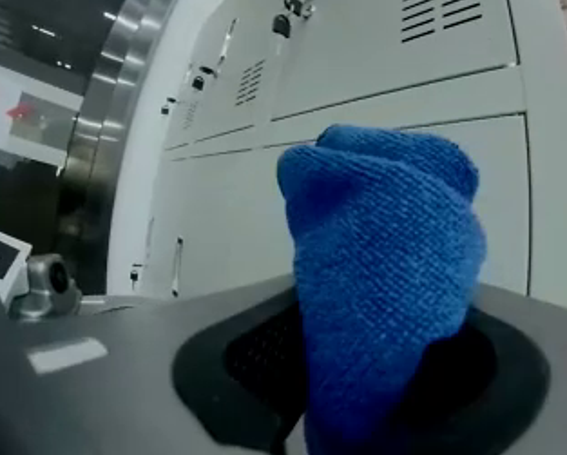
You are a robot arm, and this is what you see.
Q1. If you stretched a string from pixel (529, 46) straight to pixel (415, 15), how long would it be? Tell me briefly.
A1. Around 97 mm.

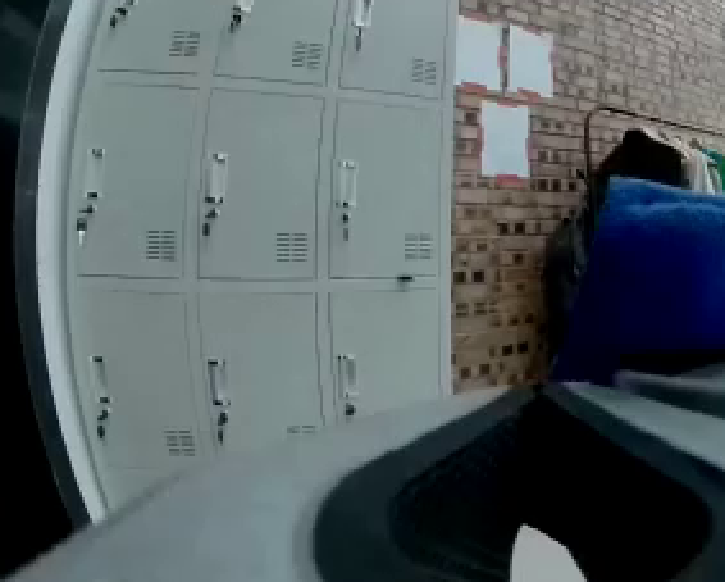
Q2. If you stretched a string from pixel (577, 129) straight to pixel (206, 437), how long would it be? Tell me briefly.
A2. Around 1655 mm.

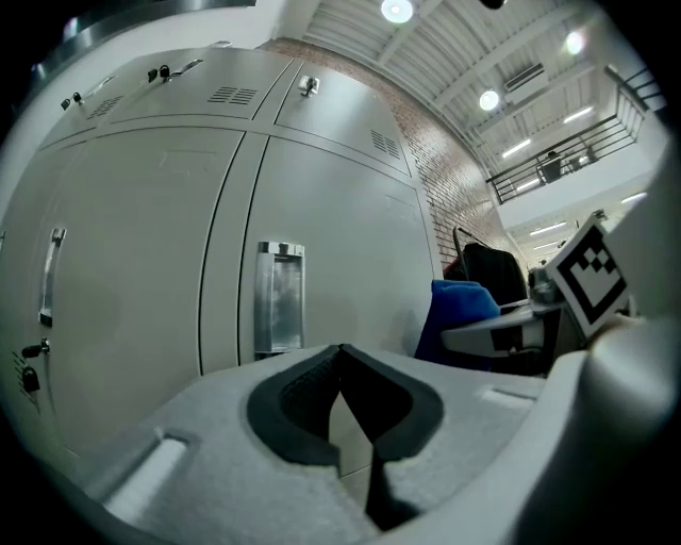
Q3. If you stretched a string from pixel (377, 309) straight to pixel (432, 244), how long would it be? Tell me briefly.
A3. Around 167 mm.

